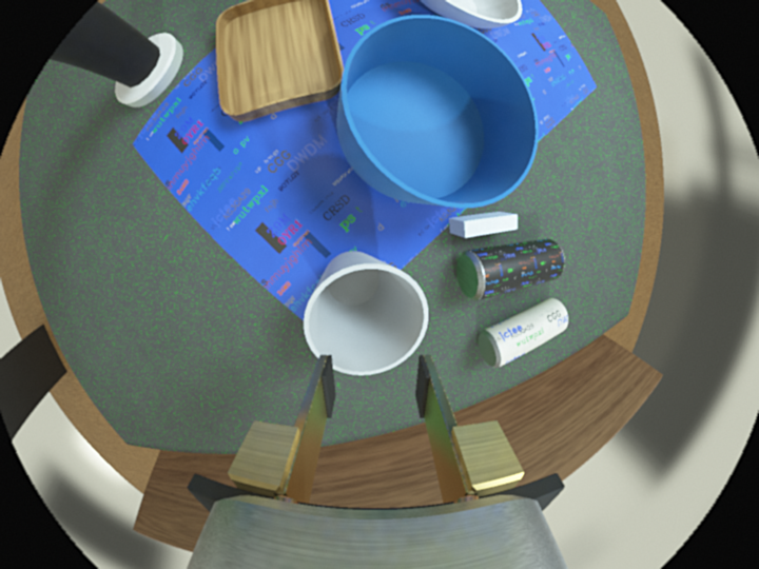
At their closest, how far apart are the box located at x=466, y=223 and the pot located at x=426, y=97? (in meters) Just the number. 0.02
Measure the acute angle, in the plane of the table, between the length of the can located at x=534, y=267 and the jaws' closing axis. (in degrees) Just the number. 7
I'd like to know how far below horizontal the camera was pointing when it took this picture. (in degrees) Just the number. 67
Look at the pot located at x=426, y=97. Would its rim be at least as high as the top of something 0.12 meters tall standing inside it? no
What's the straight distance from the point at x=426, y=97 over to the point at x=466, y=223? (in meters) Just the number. 0.14
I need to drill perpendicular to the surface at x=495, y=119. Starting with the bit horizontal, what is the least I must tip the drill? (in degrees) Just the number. 1
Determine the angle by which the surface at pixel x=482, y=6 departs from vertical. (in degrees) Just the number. 54
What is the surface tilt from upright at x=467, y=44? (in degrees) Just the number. 0
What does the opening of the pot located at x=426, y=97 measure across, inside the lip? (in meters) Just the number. 0.15
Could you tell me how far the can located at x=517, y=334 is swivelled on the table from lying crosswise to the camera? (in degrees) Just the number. 14
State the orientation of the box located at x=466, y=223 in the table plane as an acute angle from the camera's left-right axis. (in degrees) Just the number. 9
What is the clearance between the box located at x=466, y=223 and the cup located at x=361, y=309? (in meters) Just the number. 0.08
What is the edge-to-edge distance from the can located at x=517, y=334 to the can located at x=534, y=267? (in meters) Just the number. 0.04
